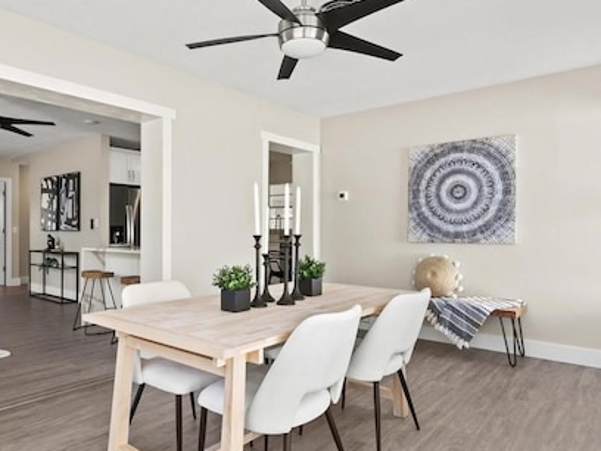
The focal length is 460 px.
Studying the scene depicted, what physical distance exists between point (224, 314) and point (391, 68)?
280 centimetres

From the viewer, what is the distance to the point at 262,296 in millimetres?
2440

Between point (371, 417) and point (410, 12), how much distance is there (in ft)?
8.20

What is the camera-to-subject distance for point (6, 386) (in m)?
3.08

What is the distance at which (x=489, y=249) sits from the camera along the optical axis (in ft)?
15.1

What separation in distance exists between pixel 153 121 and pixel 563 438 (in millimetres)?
3515

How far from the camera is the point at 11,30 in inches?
109

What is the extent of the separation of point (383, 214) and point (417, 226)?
1.40 feet

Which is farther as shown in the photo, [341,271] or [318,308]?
[341,271]

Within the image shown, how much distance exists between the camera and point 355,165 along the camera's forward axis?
545 cm

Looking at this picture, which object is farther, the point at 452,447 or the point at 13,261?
the point at 13,261

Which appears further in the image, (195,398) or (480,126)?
(480,126)

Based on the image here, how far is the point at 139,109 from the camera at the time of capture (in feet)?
11.7

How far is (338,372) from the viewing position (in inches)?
74.4

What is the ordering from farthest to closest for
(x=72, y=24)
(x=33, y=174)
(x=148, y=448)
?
(x=33, y=174) > (x=72, y=24) > (x=148, y=448)

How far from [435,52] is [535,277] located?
7.19 feet

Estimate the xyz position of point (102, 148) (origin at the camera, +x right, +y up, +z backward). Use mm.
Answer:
(-2888, 1125, -6522)

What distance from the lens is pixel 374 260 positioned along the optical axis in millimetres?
5286

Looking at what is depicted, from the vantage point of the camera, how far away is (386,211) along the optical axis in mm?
5225

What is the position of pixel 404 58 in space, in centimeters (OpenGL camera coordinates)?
(80, 132, -379)

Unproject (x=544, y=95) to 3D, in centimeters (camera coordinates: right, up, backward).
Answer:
(212, 114, -432)

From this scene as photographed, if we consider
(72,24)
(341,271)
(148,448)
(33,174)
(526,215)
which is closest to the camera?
(148,448)

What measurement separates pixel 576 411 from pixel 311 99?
3.46 metres
